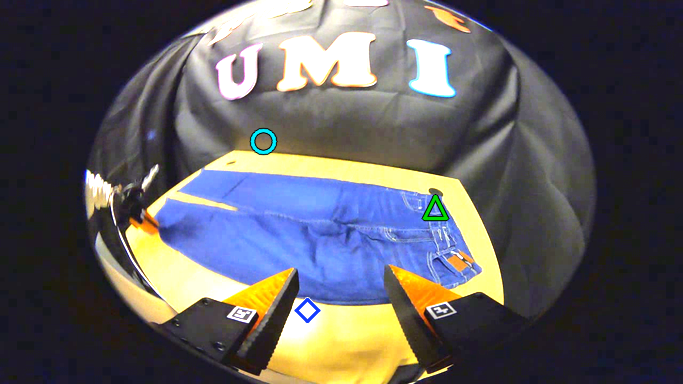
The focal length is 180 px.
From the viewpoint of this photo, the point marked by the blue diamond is 22 cm away.
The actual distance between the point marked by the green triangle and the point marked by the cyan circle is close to 75 cm.
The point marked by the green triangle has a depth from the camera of 42 cm.
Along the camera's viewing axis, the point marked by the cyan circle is 70 cm out.
